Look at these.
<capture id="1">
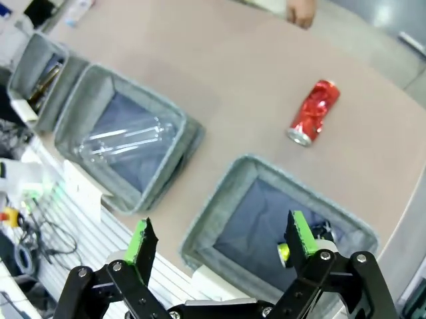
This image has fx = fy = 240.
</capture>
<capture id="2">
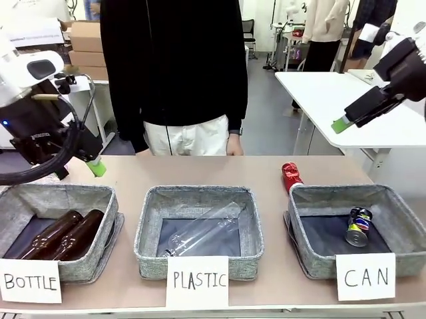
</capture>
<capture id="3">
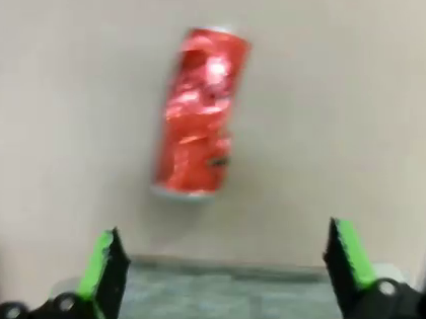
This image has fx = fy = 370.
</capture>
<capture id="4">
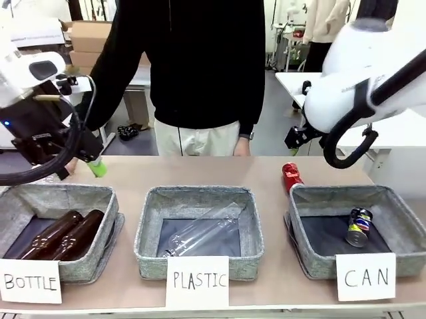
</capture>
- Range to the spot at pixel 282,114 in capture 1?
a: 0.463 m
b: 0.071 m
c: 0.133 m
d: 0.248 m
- a
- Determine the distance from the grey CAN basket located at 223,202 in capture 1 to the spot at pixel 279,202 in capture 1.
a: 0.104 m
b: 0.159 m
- a
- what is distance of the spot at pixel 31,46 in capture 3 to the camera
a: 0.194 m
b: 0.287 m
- b
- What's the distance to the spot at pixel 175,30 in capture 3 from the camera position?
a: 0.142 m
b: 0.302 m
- b
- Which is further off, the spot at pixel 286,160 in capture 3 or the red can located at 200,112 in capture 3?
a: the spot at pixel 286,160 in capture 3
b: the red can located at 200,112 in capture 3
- a
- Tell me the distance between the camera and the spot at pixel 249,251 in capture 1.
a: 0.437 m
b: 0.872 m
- a
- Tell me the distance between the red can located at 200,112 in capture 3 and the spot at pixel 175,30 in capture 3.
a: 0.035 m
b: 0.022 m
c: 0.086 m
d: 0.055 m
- c
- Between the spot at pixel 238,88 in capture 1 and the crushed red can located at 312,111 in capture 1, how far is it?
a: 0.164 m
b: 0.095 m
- a
